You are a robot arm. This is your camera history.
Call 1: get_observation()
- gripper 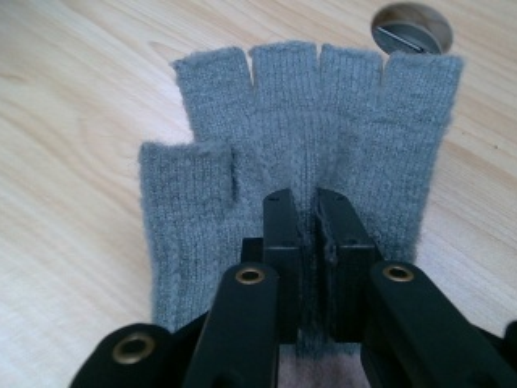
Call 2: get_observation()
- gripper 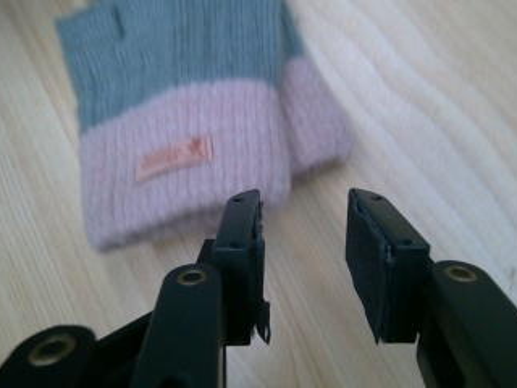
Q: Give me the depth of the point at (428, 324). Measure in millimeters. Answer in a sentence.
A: The camera's distance to the point at (428, 324) comes out to 69 millimetres.
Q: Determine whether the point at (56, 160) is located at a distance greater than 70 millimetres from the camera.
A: yes
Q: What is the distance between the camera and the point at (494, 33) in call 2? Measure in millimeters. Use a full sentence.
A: Measured from the camera, the point at (494, 33) in call 2 is 158 millimetres away.
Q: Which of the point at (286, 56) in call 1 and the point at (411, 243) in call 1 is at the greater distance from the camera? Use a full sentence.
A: Comparing the point at (411, 243) in call 1 and the point at (286, 56) in call 1, the more distant object is the point at (286, 56) in call 1.
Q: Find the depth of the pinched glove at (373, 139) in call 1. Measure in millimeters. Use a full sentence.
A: Looking through the camera, the pinched glove at (373, 139) in call 1 is about 131 millimetres away.
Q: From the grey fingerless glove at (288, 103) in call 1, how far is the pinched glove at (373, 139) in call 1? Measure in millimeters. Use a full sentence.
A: distance from the grey fingerless glove at (288, 103) in call 1 to the pinched glove at (373, 139) in call 1 is roughly 36 millimetres
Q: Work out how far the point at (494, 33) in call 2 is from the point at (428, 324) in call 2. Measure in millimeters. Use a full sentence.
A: The segment joining the point at (494, 33) in call 2 and the point at (428, 324) in call 2 has a length of 155 millimetres.
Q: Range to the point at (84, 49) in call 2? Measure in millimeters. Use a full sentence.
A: From the lens, the point at (84, 49) in call 2 is about 175 millimetres away.
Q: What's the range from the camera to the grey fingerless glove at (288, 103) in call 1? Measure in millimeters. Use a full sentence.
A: From the lens, the grey fingerless glove at (288, 103) in call 1 is about 138 millimetres away.
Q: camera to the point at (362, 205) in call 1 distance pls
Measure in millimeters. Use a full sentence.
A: Relative to the camera, the point at (362, 205) in call 1 sits at a depth of 122 millimetres.
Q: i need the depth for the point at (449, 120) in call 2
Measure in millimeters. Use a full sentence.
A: In camera coordinates, the point at (449, 120) in call 2 has a depth of 153 millimetres.
